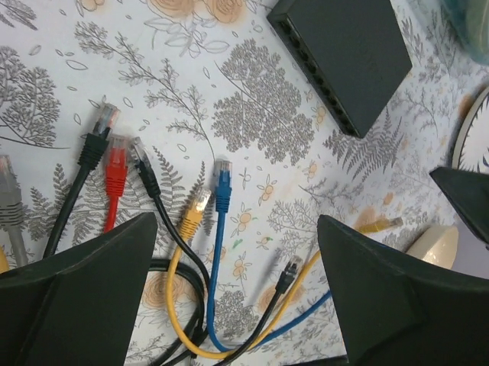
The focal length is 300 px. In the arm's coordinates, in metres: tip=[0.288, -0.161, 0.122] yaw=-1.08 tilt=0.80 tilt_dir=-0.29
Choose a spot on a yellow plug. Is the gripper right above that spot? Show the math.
Yellow plug: at (192, 217)
Where the gripper would land: (158, 171)
Error right in the picture ~ 0.023 m
Error up in the picture ~ -0.040 m
Picture right, in the arm's axes = (cos(yaw), sin(yaw)) = (cos(-1.08), sin(-1.08)) = (0.471, -0.882)
Picture up, in the arm's axes = (-sin(yaw), cos(yaw)) = (0.882, 0.471)
Move = error right * picture right + error up * picture up = 0.023 * (0.471, -0.882) + (-0.040) * (0.882, 0.471) = (-0.024, -0.039) m
New position = tip + move = (0.288, -0.161) + (-0.024, -0.039) = (0.264, -0.200) m
Length of the move = sqrt((-0.024)**2 + (-0.039)**2) = 0.046 m
Lined up (within 0.02 m)? 0.046 >= 0.02, so no
